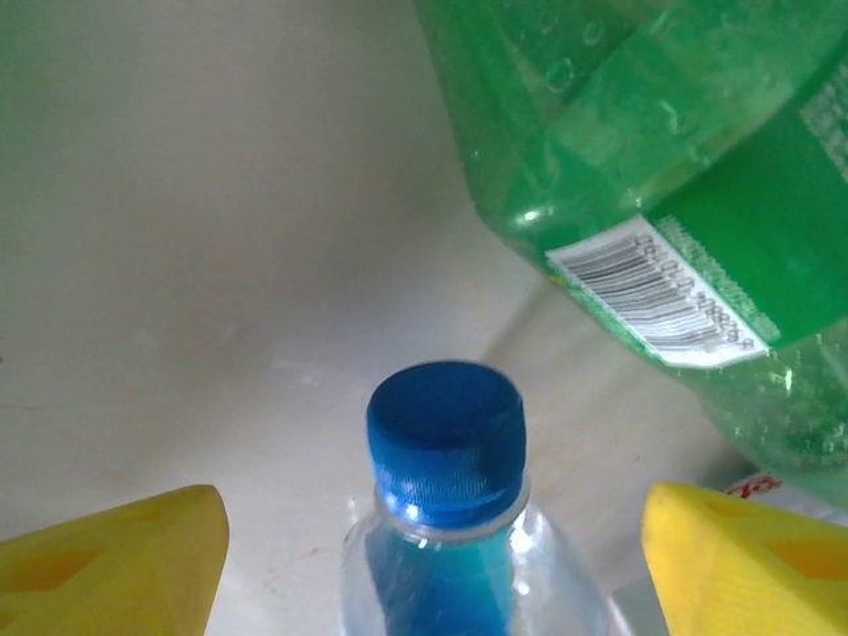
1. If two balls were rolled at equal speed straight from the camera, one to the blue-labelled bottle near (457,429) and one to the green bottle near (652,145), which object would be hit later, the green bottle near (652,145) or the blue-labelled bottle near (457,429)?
the blue-labelled bottle
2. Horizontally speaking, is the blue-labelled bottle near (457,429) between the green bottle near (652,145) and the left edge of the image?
yes
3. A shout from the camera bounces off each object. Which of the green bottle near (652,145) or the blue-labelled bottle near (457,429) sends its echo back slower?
the blue-labelled bottle
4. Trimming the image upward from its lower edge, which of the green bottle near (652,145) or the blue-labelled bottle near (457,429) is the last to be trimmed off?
the green bottle
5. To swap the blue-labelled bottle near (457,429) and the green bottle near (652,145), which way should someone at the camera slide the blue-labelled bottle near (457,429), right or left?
right
